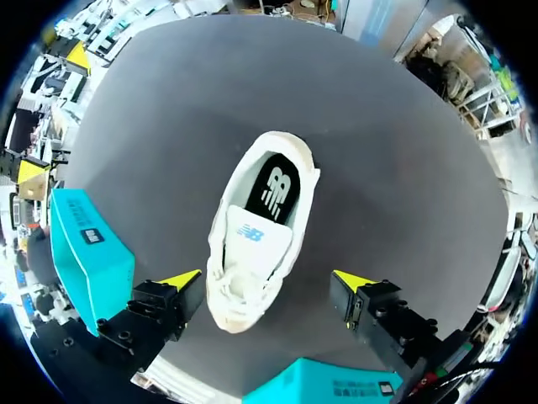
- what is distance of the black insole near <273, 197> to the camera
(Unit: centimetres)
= 21.4
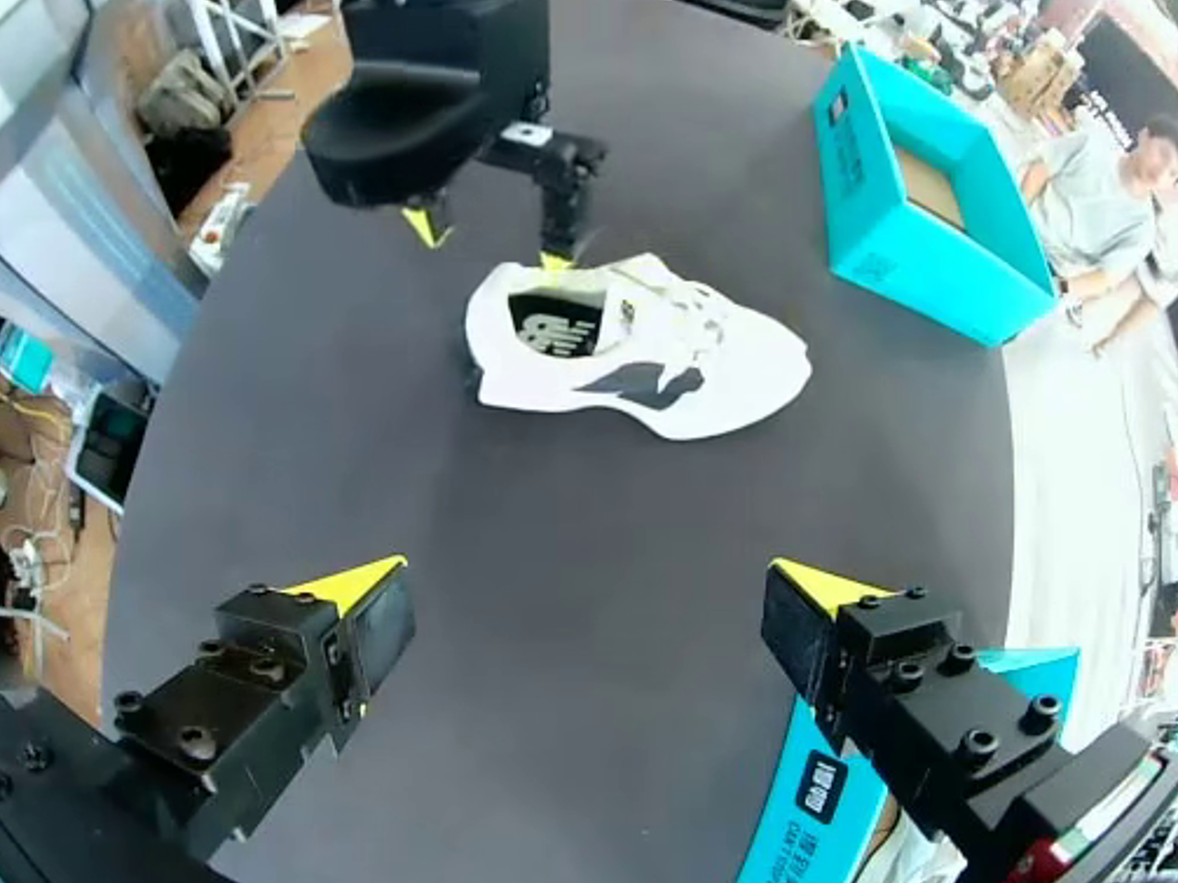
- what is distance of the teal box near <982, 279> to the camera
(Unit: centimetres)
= 42.3
